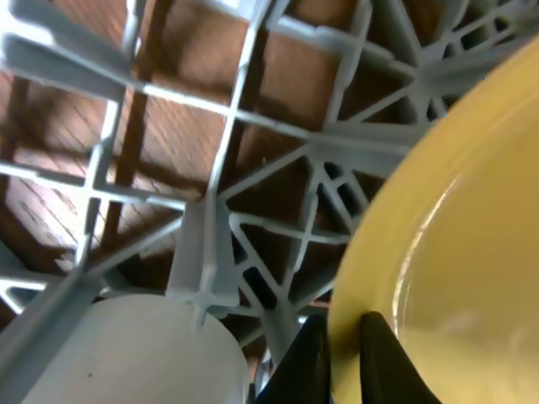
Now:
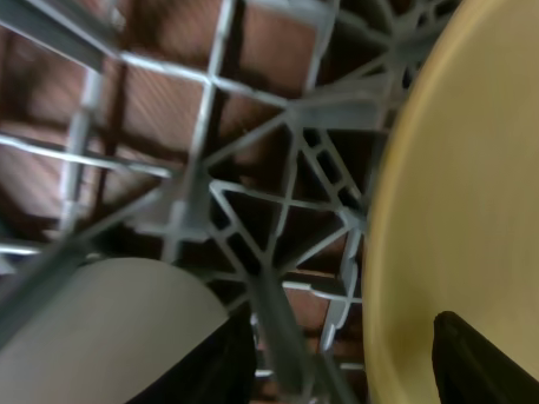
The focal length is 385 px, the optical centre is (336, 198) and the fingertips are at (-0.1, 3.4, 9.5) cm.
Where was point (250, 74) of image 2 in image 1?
[270, 104]
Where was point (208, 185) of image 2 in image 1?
[226, 219]
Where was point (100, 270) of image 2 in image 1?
[115, 307]
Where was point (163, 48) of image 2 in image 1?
[183, 77]
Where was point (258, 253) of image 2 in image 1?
[275, 287]
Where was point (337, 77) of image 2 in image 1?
[360, 108]
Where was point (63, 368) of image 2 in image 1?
out of view
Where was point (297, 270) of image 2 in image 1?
[314, 303]
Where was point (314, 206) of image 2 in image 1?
[333, 241]
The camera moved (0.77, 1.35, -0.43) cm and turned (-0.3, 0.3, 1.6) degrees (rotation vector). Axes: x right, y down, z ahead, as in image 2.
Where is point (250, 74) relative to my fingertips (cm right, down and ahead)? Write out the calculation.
Match in image 1: (270, 104)
Lens distortion: small
Without the rotation = (270, 104) rotated by (0.3, -0.3, -1.6) degrees = (265, 104)
Disparity in y = 104 − 74 = 30 px
Pixels from centre = 104 − 198 = -94 px
Depth = (focal length × move down − pixels from centre × move ahead) / disparity = (385 × 1.35 − (-94) × (-0.43)) / 30 = (519.75 − 40.42) / 30 = 479.33 / 30 = 16.0 cm
Right of the camera = (x − centre x) × depth / focal length = (250 − 336) × 16.0 / 385 = -3.6 cm
Down from the camera = (y − centre y) × depth / focal length = (74 − 198) × 16.0 / 385 = -5.2 cm
From the fingertips = (right, down, depth) − fingertips = (-3.6, -5.2, 16.0) − (-0.1, 3.4, 9.5) = (-3.5, -8.6, 6.5) cm
Would the fingertips close on that exact spot? no
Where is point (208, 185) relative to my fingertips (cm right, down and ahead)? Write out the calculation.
Match in image 1: (226, 219)
Lens distortion: small
Without the rotation = (226, 219) rotated by (0.3, -0.3, -1.6) degrees = (224, 220)
Disparity in y = 220 − 185 = 35 px
Pixels from centre = 220 − 198 = 22 px
Depth = (focal length × move down − pixels from centre × move ahead) / disparity = (385 × 1.35 − 22 × (-0.43)) / 35 = (519.75 − (-9.46)) / 35 = 529.21 / 35 = 15.1 cm
Right of the camera = (x − centre x) × depth / focal length = (208 − 336) × 15.1 / 385 = -5.0 cm
Down from the camera = (y − centre y) × depth / focal length = (185 − 198) × 15.1 / 385 = -0.5 cm
From the fingertips = (right, down, depth) − fingertips = (-5.0, -0.5, 15.1) − (-0.1, 3.4, 9.5) = (-4.9, -3.9, 5.6) cm
Would the fingertips close on that exact spot? no
